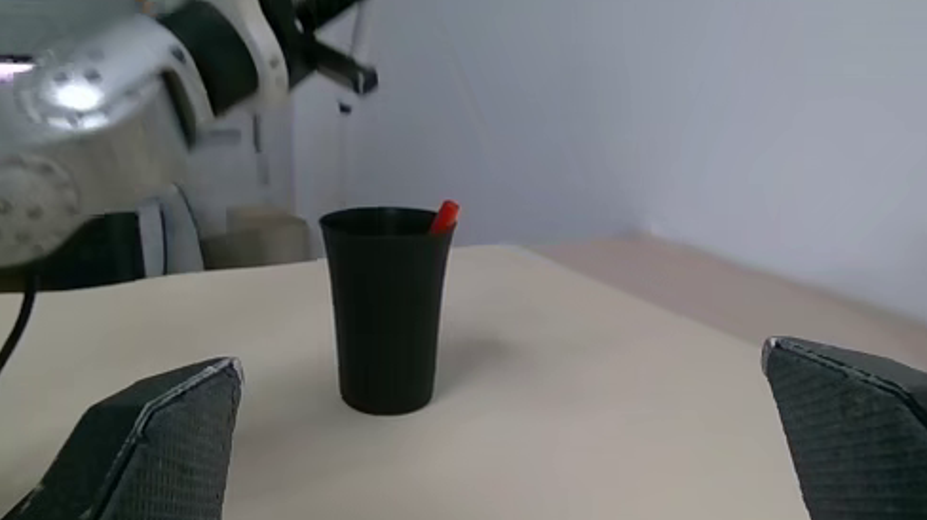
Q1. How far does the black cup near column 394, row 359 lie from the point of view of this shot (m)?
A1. 0.462 m

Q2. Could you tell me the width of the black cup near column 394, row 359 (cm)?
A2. 6.4 cm

